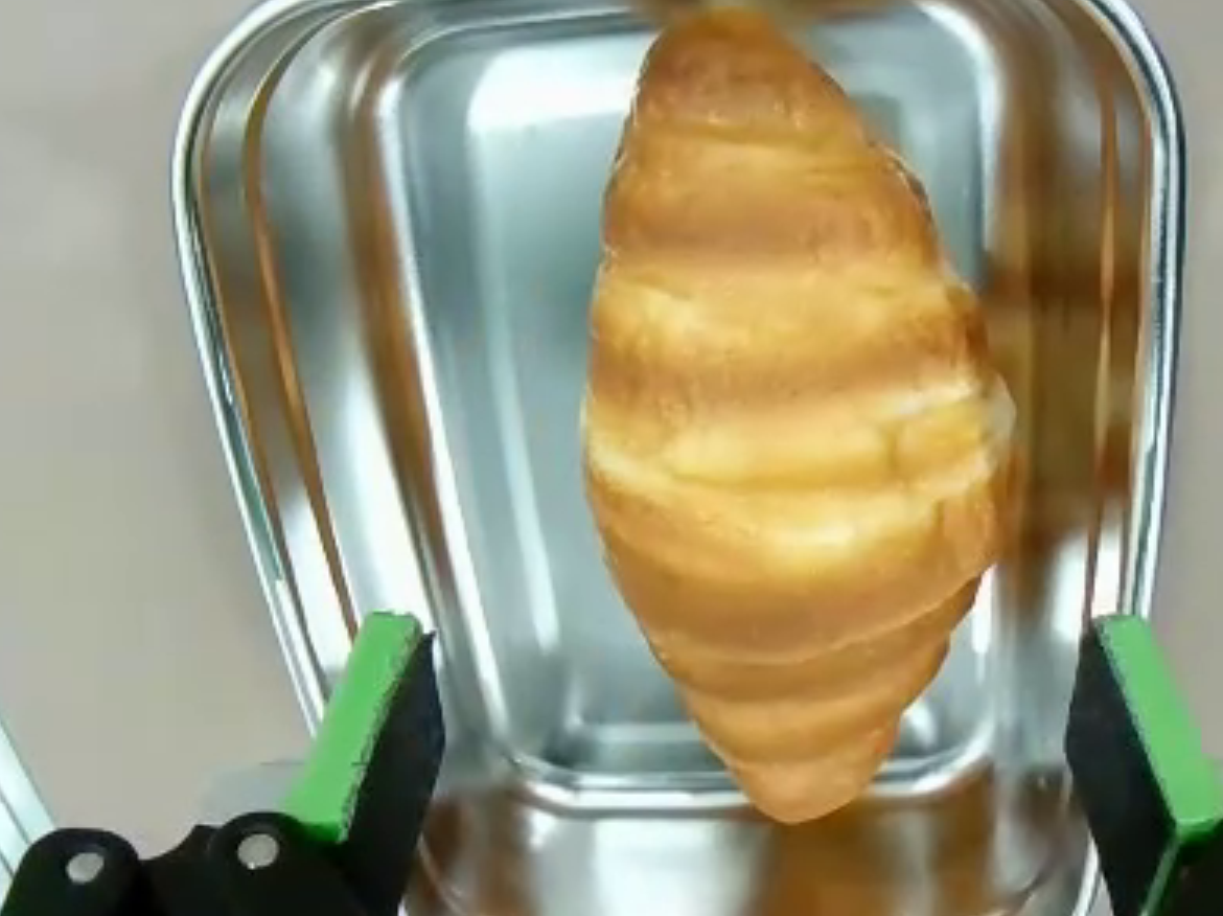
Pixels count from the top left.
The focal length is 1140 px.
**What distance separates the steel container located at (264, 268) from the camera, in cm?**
15.0 centimeters

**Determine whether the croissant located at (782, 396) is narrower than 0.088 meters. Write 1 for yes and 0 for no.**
1

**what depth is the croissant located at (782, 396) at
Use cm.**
15.6 centimeters

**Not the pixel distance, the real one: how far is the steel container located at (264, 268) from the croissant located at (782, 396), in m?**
0.075 meters

